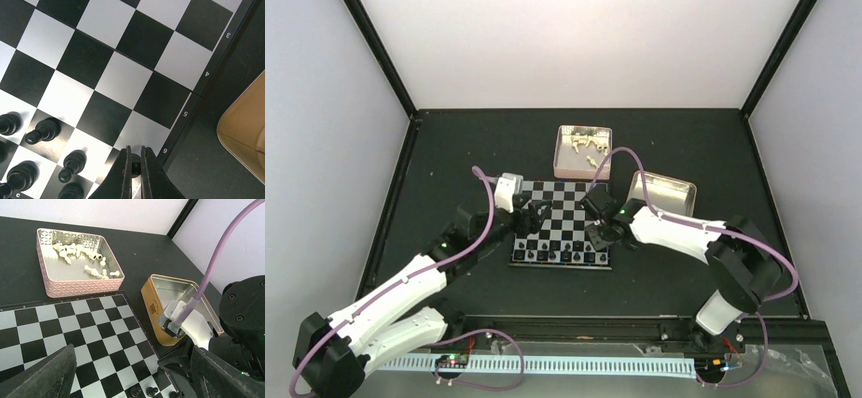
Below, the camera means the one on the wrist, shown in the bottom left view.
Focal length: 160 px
What's the spacing between the jaw tips and the pink tin seen at [82, 288]?
A. 28cm B. 60cm
A.
